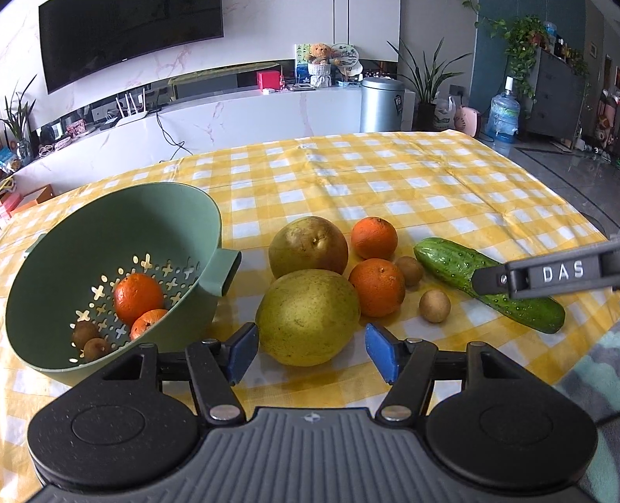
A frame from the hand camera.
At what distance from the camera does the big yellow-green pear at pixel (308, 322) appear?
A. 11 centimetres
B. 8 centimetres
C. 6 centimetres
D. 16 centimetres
D
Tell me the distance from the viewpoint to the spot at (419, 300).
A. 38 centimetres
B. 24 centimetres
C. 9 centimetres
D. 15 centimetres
B
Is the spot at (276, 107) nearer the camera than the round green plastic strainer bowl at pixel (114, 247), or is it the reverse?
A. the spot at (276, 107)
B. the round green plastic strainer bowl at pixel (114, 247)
B
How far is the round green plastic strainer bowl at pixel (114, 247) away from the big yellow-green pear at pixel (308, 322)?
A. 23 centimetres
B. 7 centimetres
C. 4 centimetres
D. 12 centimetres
A
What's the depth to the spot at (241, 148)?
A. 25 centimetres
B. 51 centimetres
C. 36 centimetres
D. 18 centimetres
B
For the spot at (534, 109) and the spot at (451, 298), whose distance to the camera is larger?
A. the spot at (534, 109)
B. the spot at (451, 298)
A
